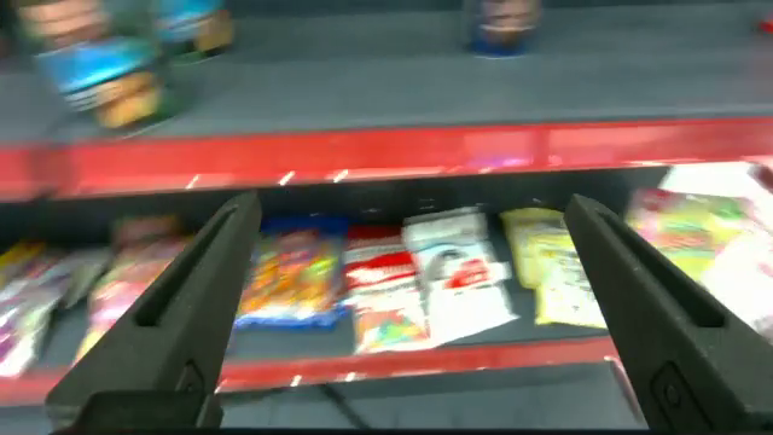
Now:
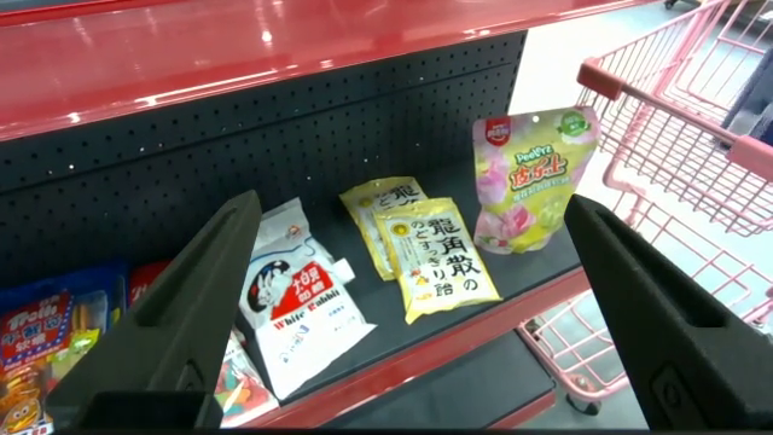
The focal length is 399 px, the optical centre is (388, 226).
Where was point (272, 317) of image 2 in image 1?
[443, 287]
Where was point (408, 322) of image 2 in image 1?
[538, 323]
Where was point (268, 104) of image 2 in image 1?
hidden
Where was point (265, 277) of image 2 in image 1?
[442, 258]
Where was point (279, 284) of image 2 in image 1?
[451, 266]
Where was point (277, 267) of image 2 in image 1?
[451, 254]
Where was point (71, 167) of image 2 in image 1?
hidden
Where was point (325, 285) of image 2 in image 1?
[485, 277]
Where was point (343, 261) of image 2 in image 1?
[498, 264]
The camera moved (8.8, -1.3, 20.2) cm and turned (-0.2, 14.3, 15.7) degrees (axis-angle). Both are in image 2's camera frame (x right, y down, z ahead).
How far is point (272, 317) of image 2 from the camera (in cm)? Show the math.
Same point in image 1: (443, 287)
Lens distortion: small
Without the rotation = (443, 287) rotated by (0.2, -14.3, -15.7) degrees = (358, 282)
Shift in x = 358 - 272 = 86 px
Pixels from centre = 358 - 388 = -30 px
Depth = (focal length * move right - pixels from centre * move ahead) / shift = (399 * 8.8 - (-30) * 20.2) / 86 = (3511.2 - (-606)) / 86 = 4117.2 / 86 = 47.9 cm
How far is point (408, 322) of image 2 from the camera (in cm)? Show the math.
Same point in image 1: (538, 323)
Lens distortion: small
Without the rotation = (538, 323) rotated by (0.2, -14.3, -15.7) degrees = (452, 287)
Shift in x = 452 - 408 = 44 px
Pixels from centre = 452 - 388 = 64 px
Depth = (focal length * move right - pixels from centre * move ahead) / shift = (399 * 8.8 - 64 * 20.2) / 44 = (3511.2 - 1292.8) / 44 = 2218.4 / 44 = 50.4 cm
